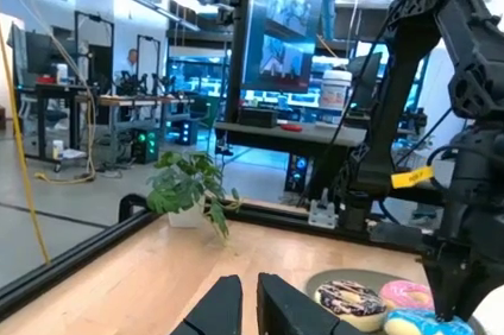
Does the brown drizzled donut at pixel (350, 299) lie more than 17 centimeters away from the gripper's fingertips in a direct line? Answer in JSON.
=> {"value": true}
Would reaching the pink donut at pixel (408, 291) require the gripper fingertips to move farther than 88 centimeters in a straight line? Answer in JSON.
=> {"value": false}
